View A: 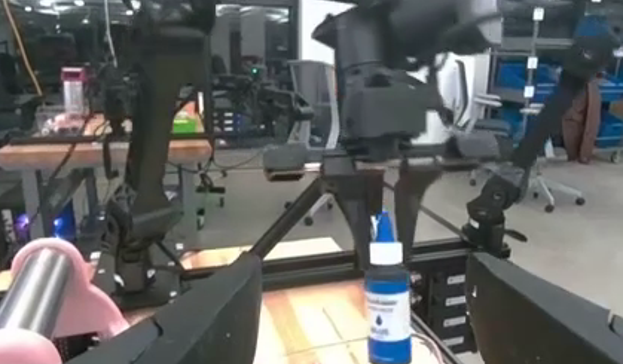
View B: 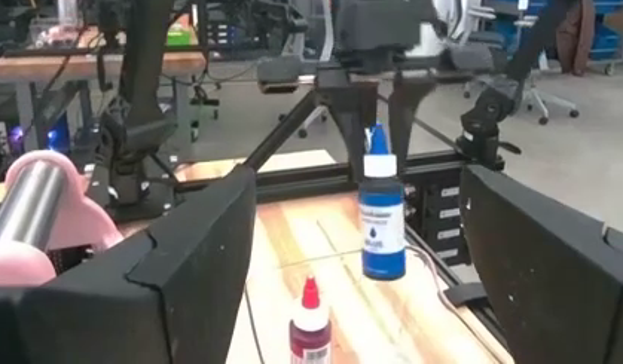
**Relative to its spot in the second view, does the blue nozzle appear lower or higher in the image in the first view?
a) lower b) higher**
a)

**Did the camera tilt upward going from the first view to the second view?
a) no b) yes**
a)

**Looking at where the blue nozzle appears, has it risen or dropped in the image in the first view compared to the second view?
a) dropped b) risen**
a)

